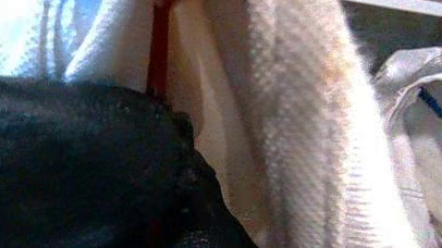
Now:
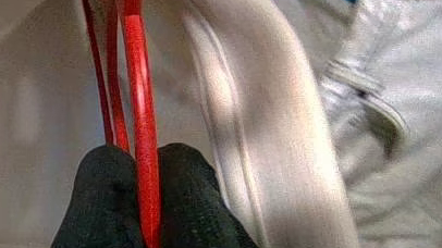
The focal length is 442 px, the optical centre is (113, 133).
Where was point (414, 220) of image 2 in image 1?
out of view
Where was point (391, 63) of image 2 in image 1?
out of view
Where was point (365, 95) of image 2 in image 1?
out of view
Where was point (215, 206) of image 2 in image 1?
on the gripper
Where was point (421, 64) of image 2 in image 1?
out of view
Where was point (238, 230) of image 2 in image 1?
on the gripper
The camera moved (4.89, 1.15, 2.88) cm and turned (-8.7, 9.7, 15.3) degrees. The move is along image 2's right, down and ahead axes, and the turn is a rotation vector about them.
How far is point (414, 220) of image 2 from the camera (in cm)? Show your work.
In image 1: out of view, so can't triangulate
Estimated depth ≈ 48.0 cm
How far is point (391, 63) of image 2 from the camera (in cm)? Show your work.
In image 1: out of view, so can't triangulate
Estimated depth ≈ 38.9 cm
